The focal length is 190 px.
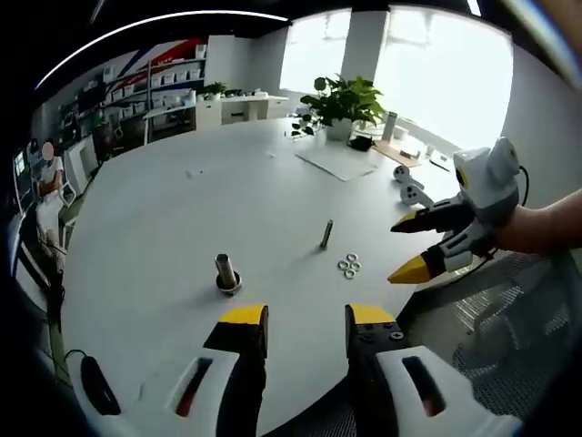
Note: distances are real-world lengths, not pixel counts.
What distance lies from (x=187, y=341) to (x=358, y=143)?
37.41 inches

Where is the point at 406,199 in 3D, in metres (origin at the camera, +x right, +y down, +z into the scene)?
(0.299, -0.062, 0.508)

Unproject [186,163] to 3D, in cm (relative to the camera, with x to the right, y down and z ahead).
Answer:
(-40.3, -19.8, 55.2)

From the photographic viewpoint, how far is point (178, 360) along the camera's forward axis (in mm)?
157

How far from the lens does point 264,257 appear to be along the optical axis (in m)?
0.31

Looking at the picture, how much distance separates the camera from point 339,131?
0.89 meters

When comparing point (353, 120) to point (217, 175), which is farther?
point (353, 120)

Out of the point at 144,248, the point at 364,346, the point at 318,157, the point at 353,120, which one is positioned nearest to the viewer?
the point at 364,346

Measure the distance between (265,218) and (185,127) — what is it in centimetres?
447.1

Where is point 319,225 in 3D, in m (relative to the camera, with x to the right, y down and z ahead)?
(0.032, 0.009, 0.392)

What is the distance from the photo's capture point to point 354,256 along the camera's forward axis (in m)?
0.34

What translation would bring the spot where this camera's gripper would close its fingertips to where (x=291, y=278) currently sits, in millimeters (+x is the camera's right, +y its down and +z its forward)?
(-17, 38, 165)

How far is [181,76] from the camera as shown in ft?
10.55

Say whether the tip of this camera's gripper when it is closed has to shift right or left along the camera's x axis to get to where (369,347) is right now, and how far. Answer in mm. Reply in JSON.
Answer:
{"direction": "right", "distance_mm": 31}

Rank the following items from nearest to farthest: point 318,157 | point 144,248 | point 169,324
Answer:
point 169,324 → point 144,248 → point 318,157

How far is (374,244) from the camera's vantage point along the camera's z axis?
0.37 meters

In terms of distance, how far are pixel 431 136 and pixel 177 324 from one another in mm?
2728

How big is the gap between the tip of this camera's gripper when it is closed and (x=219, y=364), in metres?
0.08

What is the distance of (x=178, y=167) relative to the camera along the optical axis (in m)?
0.53

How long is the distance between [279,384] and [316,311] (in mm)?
116

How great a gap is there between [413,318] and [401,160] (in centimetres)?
80.9

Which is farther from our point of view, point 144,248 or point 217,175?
point 217,175

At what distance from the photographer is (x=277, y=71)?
354.8 centimetres

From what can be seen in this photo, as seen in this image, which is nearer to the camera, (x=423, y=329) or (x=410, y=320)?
(x=423, y=329)

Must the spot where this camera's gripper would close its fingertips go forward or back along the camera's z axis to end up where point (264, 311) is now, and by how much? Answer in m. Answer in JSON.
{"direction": "back", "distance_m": 0.025}

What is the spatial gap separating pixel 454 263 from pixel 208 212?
42.9cm

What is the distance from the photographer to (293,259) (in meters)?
0.32
